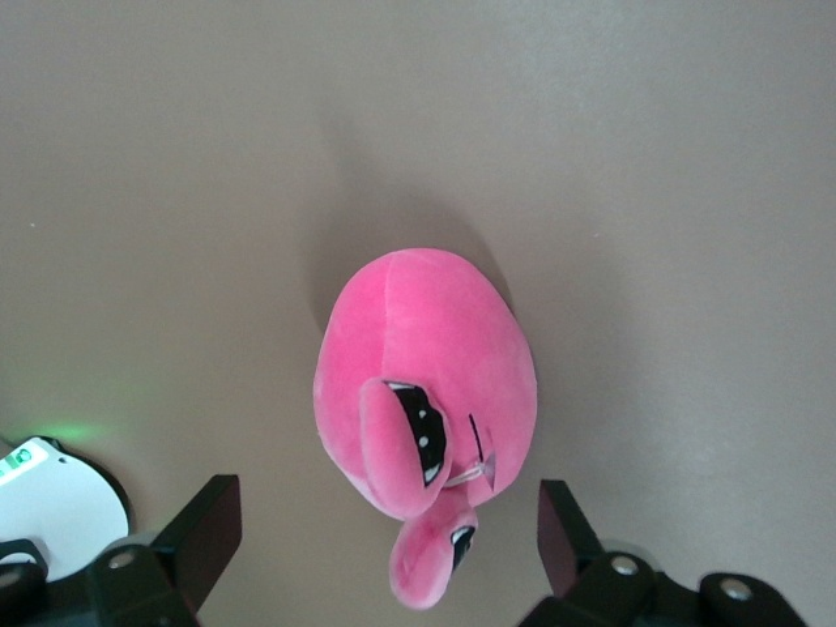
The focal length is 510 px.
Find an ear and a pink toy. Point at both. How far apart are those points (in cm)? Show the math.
Ear: pixel (434, 541), depth ~ 24.6 cm
Pink toy: pixel (425, 385), depth ~ 26.4 cm
Gap across the image ~ 7.4 cm
Depth gap = 26.4 - 24.6 = 1.8 cm
Straight-line distance = sqrt(gap across the image**2 + depth gap**2) = sqrt(7.4**2 + 1.8**2) = 7.6 cm
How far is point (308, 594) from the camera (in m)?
0.515
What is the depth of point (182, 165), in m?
0.404
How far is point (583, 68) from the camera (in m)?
0.312
